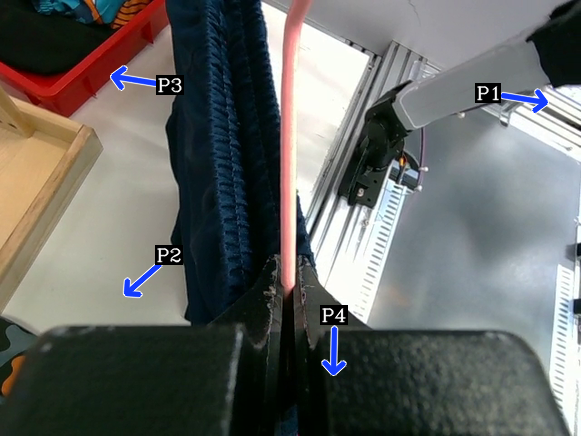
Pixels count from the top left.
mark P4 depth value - 3.3 cm.
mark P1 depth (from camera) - 81.8 cm.
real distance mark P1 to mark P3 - 92.6 cm.
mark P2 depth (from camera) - 48.0 cm.
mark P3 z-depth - 58.4 cm.
